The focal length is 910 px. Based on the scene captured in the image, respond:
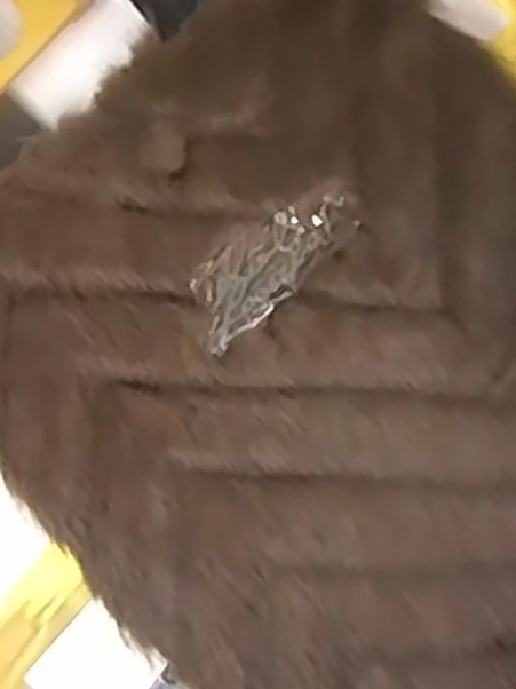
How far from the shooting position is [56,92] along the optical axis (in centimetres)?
33.5

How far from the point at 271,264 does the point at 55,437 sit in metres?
0.099

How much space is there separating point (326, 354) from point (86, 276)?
89 millimetres

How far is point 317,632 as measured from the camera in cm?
31.7

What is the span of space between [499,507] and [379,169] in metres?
0.131

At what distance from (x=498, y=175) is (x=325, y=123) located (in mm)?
68

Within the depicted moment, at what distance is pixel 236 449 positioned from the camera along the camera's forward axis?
32.0 centimetres

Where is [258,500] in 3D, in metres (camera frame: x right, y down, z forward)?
(0.000, 0.054, 0.316)

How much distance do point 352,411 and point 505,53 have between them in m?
0.158

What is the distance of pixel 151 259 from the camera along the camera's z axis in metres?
0.321

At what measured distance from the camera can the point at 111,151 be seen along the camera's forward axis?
0.322 meters

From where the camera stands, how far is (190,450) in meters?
0.317

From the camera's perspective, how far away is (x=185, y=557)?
313 mm

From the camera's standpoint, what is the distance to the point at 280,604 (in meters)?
0.317

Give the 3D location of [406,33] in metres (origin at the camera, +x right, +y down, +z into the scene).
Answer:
(0.057, -0.118, 0.340)

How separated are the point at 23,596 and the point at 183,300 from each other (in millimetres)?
117

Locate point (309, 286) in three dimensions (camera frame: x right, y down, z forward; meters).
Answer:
(0.019, -0.022, 0.331)

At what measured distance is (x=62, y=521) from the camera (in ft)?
1.023
